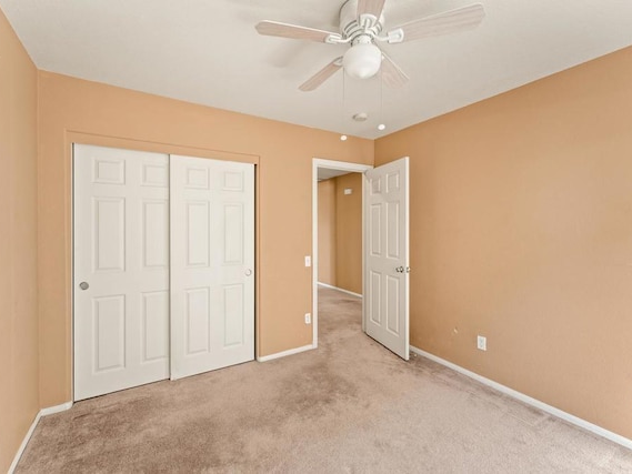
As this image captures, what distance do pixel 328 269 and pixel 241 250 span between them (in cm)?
391

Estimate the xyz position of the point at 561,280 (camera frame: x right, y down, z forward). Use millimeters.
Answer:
(1787, 317, 2240)

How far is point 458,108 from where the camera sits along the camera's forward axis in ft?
9.51

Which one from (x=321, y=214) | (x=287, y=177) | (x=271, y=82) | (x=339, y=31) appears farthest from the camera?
(x=321, y=214)

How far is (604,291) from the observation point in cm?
205

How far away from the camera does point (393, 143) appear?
3610 millimetres

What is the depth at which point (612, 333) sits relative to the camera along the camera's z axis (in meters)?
2.01

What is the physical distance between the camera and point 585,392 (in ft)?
6.93

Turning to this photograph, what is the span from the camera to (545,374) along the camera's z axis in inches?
90.7

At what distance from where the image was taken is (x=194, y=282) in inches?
108

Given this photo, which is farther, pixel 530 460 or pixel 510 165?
pixel 510 165

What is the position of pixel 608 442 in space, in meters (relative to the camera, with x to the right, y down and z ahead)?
(1.86, 1.31, 1.97)

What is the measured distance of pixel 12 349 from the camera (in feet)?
5.22

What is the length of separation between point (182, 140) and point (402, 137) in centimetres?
240

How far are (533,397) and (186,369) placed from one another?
2.90 metres

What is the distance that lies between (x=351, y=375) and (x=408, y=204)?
1747mm

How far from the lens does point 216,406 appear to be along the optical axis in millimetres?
2228

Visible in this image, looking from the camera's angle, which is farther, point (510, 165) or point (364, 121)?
point (364, 121)

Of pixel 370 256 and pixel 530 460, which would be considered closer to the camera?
pixel 530 460

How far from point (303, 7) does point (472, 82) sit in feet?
5.11

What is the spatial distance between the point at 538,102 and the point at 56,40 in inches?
133

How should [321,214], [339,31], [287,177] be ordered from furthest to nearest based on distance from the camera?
[321,214]
[287,177]
[339,31]

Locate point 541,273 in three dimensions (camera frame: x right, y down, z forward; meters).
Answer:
(1.72, 0.28, 2.35)
